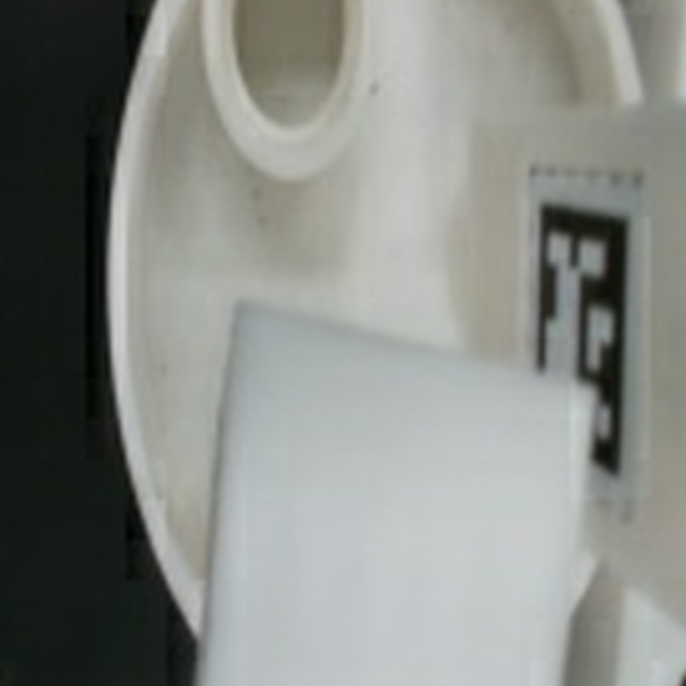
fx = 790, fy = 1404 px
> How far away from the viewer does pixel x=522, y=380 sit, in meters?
0.076 m.
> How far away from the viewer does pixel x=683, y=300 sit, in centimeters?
10.0 cm.
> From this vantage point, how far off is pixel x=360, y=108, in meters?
0.145 m.
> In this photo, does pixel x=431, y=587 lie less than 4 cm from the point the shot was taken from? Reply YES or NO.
NO.
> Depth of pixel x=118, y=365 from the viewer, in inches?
5.7 in.
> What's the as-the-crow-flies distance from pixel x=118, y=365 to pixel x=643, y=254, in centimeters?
8.9 cm.
